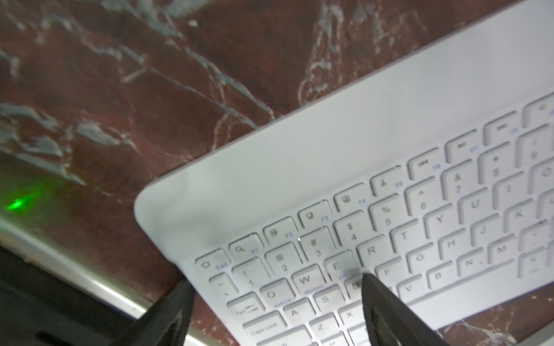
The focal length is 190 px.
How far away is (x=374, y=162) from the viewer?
7.6 centimetres

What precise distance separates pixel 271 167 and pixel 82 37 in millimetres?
71

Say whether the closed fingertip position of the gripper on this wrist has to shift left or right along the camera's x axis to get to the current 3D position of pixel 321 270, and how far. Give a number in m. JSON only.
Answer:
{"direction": "right", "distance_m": 0.022}

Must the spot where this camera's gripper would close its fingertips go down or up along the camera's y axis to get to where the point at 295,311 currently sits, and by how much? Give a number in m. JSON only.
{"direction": "down", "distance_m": 0.017}

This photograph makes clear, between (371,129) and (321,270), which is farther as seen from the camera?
(321,270)

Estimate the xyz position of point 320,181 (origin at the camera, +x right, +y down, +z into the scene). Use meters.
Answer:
(0.018, 0.004, 0.077)

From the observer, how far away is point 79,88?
65mm

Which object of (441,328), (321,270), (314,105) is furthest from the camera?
(441,328)

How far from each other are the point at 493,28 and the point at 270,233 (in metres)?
0.10

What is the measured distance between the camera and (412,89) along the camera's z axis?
0.07 metres

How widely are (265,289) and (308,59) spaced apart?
95 millimetres

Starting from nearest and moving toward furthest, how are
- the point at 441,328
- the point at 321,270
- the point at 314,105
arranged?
the point at 314,105 < the point at 321,270 < the point at 441,328

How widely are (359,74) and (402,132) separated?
0.03 m

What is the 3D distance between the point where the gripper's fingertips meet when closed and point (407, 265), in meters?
0.07

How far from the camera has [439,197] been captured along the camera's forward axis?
0.276ft

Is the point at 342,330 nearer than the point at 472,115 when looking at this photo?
No

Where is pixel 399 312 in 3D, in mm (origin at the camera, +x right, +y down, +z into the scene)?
(44, 47, 69)

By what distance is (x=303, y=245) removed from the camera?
87 millimetres

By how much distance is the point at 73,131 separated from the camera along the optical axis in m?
0.07

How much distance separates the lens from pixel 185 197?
76 mm

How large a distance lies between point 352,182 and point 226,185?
5.0cm

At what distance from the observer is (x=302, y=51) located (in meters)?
0.07

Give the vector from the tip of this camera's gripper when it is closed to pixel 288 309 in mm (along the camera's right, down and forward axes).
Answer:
(6, 15, 4)

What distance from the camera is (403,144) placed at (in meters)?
0.07

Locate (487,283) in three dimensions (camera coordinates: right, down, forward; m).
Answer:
(0.115, 0.057, 0.105)

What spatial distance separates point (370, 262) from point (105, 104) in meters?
0.12

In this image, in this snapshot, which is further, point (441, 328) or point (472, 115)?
point (441, 328)
